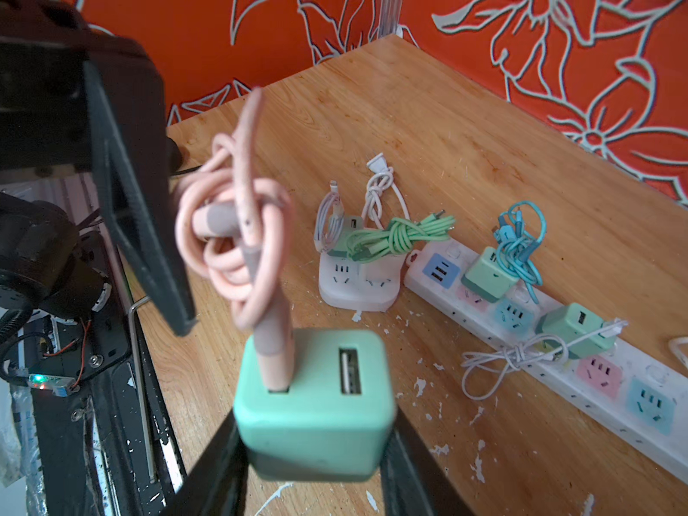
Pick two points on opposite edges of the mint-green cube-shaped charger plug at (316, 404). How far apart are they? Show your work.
True size ≈ 4.0 cm
Endpoints: (234, 403), (396, 406)
Size in the image = √((396 − 234)² + (406 − 403)²) = 162 px
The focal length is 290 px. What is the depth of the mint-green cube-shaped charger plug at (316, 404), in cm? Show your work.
Distance = focal length × true size ÷ size in the image = 290 × 4.0 ÷ 162 = 7.2 cm
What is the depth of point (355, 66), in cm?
63.7
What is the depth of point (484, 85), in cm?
60.7
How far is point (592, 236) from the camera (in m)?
0.398
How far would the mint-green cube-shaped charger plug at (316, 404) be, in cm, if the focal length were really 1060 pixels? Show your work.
Distance = focal length × true size ÷ size in the image = 1060 × 4.0 ÷ 162 = 26.2 cm
